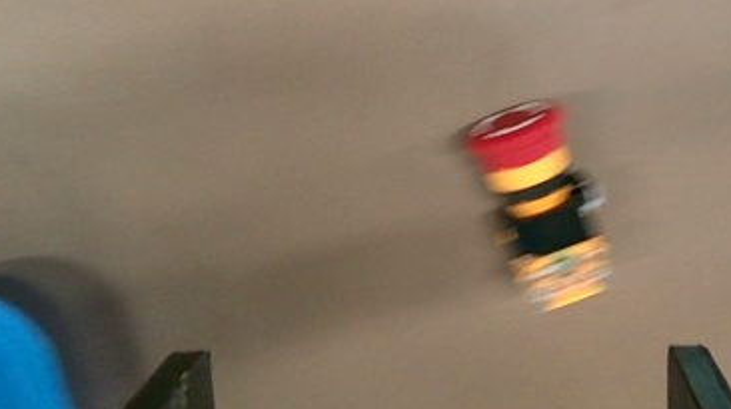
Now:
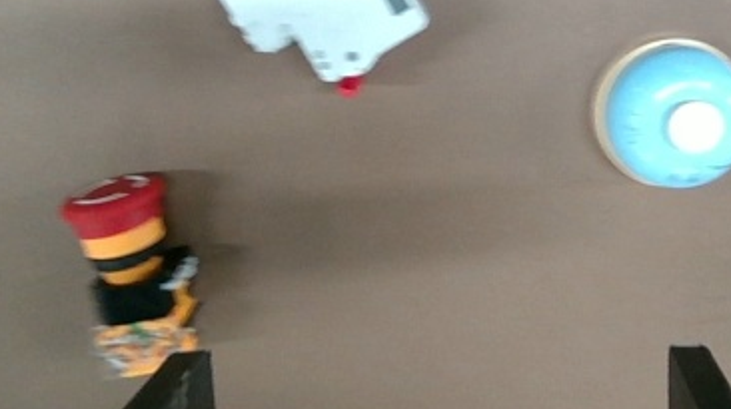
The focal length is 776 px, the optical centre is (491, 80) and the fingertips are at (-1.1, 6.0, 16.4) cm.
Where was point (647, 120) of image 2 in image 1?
out of view
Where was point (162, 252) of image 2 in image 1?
[570, 178]
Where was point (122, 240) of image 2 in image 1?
[532, 170]
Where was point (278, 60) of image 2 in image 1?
out of view
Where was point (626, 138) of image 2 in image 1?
out of view
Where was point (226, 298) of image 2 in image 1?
[633, 213]
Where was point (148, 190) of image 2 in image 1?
[548, 118]
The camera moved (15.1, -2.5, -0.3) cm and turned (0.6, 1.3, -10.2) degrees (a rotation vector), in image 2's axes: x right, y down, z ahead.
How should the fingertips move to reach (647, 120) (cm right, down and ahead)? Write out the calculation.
Same point in image 1: out of view, so can't triangulate
Depth ≈ 30.1 cm
Right of the camera = (x - centre x) · depth / focal length = (647 - 491) · 30.1 / 776 = 6.1 cm
Down from the camera = (y - centre y) · depth / focal length = (120 - 80) · 30.1 / 776 = 1.6 cm
From the fingertips = (right, down, depth) - fingertips = (6.1, 1.6, 30.1) - (-1.1, 6.0, 16.4) = (7.2, -4.4, 13.7) cm
Is that point where the fingertips would close? no
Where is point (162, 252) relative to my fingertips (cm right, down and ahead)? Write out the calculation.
Same point in image 1: (570, 178)
Lens distortion: small
Corrected for the turn = (570, 178) rotated by (-0.6, -1.3, 10.2) degrees = (533, 197)
Parallax in x = 533 - 162 = 371 px
Pixels from centre = 533 - 491 = 42 px
Depth = (focal length · move right - pixels from centre · move ahead) / parallax = (776 · 15.1 - 42 · (-0.3)) / 371 = (11717.6 - (-12.6)) / 371 = 11730.2 / 371 = 31.6 cm
Right of the camera = (x - centre x) · depth / focal length = (162 - 491) · 31.6 / 776 = -13.4 cm
Down from the camera = (y - centre y) · depth / focal length = (252 - 80) · 31.6 / 776 = 7.0 cm
From the fingertips = (right, down, depth) - fingertips = (-13.4, 7.0, 31.6) - (-1.1, 6.0, 16.4) = (-12.3, 1.0, 15.2) cm
Is that point where the fingertips would close? no
